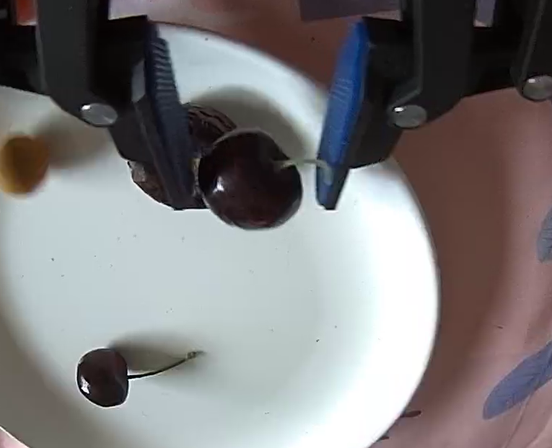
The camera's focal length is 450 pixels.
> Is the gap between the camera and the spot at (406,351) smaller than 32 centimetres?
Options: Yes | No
Yes
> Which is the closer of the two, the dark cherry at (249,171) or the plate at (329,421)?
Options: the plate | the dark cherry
the dark cherry
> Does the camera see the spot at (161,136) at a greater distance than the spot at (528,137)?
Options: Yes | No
No
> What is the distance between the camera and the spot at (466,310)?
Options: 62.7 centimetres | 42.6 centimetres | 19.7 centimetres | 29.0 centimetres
19.7 centimetres
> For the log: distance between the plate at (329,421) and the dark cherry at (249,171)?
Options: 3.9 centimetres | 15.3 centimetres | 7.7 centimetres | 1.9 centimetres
15.3 centimetres
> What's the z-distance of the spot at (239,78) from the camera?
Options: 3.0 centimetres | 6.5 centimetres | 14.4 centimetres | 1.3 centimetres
14.4 centimetres
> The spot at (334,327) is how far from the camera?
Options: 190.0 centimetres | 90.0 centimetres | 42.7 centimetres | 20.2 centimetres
20.2 centimetres
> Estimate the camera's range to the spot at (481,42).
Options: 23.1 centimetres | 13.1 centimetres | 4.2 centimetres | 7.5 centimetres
7.5 centimetres
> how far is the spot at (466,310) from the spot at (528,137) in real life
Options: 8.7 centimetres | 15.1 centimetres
8.7 centimetres
